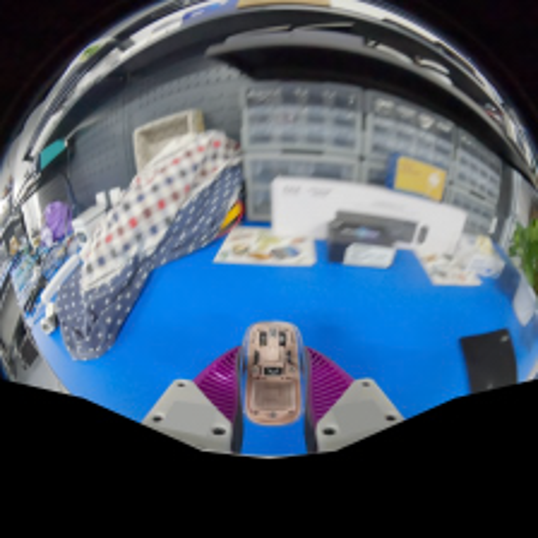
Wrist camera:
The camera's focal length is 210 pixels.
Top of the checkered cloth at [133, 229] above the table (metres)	0.250
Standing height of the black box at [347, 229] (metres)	0.064
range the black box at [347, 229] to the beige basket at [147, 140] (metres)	0.749
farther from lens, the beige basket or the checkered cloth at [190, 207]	beige basket
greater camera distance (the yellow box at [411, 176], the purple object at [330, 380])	yellow box
